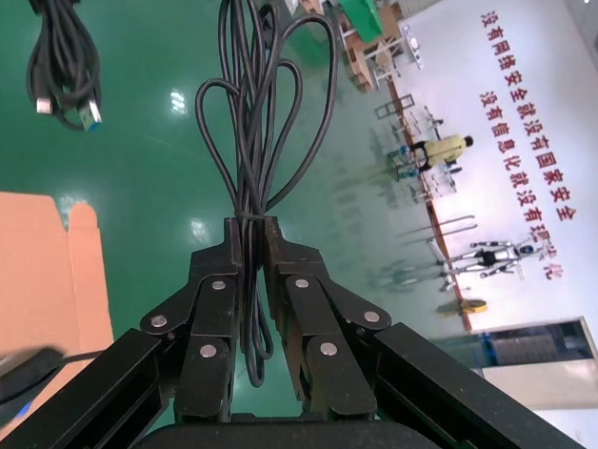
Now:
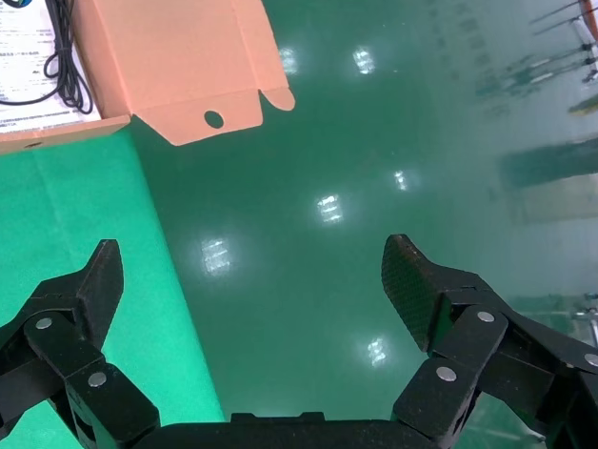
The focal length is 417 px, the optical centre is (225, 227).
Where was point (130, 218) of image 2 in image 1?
out of view
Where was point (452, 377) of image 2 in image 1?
on the gripper
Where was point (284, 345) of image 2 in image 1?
out of view
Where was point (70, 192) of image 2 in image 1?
out of view
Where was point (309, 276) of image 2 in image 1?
out of view
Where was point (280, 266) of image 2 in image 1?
out of view
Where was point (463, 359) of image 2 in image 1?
on the gripper
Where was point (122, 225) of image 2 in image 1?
out of view
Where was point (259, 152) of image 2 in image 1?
hidden
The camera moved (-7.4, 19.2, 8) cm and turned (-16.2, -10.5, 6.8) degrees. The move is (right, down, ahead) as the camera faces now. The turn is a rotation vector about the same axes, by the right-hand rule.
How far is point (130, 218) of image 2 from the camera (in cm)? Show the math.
Match in image 1: out of view, so can't triangulate
Depth: about 44.8 cm
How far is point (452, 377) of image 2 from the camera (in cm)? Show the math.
Match in image 1: it moves with the camera, so can't triangulate
Depth: about 8.0 cm
